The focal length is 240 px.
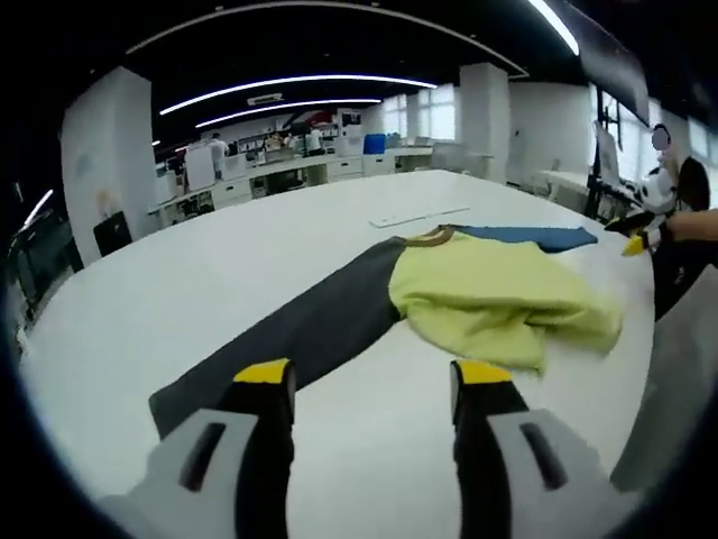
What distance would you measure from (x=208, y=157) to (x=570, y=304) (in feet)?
8.21

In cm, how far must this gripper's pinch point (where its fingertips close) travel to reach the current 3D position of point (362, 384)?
9.7

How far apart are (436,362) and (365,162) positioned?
250.2 centimetres

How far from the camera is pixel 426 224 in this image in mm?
528

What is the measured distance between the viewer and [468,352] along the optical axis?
0.709 feet

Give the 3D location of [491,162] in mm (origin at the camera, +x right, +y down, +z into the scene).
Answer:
(2345, -1950, 3851)

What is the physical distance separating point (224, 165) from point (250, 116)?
4844 millimetres

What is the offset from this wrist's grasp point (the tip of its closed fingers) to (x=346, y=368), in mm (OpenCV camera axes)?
(-21, 52, 91)

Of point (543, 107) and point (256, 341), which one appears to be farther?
point (543, 107)

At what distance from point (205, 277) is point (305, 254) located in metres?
0.21

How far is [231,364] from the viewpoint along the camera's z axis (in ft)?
0.70

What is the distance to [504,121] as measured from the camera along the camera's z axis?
141.91 inches

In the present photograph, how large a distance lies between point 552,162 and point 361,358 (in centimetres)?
549.0

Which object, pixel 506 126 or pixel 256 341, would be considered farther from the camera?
pixel 506 126

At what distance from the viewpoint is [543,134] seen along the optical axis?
3.45 meters

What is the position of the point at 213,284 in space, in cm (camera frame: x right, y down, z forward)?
(-27.8, 3.7, 35.4)

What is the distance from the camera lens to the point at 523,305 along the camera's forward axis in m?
0.22

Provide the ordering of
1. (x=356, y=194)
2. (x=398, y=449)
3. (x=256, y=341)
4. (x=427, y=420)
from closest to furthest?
(x=398, y=449) < (x=427, y=420) < (x=256, y=341) < (x=356, y=194)

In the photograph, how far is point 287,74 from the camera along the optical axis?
11.620 feet

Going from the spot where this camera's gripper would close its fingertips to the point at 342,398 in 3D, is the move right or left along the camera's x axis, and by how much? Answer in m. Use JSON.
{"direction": "left", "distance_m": 0.022}

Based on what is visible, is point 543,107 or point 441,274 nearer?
point 441,274

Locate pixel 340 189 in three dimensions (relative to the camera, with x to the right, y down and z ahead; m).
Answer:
(-0.116, -0.289, 0.889)

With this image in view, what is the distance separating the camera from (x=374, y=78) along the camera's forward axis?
4.34 meters

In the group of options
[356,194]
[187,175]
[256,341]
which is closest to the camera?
[256,341]

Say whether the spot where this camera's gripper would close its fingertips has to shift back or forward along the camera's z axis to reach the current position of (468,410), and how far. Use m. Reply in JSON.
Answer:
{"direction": "back", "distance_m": 0.052}

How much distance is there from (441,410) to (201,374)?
0.826 ft

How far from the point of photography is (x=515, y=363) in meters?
0.19
